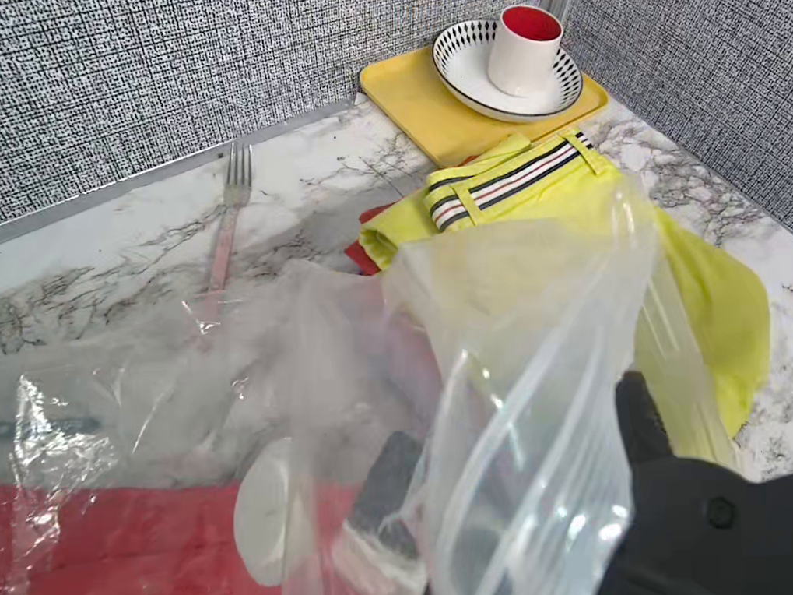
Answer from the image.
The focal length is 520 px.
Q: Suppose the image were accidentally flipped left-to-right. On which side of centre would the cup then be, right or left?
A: Left
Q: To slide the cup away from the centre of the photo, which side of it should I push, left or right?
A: Left
